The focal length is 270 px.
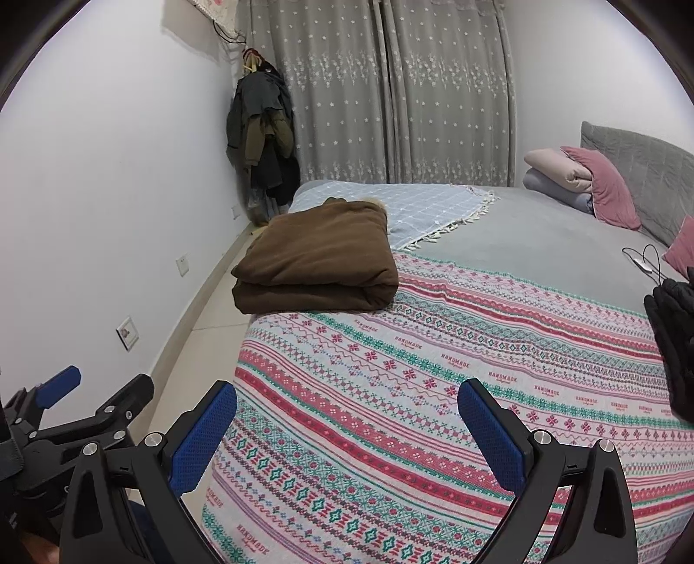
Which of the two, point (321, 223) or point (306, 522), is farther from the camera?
point (321, 223)

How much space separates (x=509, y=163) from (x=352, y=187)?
201.7cm

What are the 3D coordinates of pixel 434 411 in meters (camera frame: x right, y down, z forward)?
(0.097, 0.122, 0.271)

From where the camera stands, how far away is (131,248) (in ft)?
2.356

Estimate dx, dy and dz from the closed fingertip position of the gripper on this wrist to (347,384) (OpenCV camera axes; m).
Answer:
(-0.003, 0.062, 0.182)

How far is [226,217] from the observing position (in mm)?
1647

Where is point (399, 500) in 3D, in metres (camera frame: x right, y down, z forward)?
(0.045, 0.175, 0.187)

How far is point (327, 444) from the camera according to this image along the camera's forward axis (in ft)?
0.785

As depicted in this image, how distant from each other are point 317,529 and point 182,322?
1.143 metres

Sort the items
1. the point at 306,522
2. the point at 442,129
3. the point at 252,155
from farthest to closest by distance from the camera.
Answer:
the point at 442,129 > the point at 252,155 > the point at 306,522

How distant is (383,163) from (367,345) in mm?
2158

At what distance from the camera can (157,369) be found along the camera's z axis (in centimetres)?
80.2

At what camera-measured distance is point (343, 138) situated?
1.936 m

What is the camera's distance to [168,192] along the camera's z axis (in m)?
0.950

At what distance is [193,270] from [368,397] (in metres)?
1.243

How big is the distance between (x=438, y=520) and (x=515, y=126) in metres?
3.091

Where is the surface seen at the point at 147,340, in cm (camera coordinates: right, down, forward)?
(-75.3, 13.9, 78.3)

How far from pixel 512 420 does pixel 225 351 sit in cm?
107.5

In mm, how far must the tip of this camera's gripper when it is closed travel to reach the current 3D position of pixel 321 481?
150

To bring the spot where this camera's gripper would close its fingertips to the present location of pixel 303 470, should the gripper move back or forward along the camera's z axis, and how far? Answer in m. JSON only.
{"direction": "forward", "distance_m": 0.085}

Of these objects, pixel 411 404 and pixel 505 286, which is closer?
pixel 411 404

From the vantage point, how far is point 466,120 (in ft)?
6.176

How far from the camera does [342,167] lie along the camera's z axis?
6.832 ft

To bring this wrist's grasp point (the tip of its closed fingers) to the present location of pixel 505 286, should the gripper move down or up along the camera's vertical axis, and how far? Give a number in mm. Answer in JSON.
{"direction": "up", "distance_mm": 71}

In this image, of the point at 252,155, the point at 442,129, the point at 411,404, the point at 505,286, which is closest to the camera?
the point at 411,404

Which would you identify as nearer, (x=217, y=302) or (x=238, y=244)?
(x=217, y=302)

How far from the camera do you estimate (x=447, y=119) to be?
1.882 metres
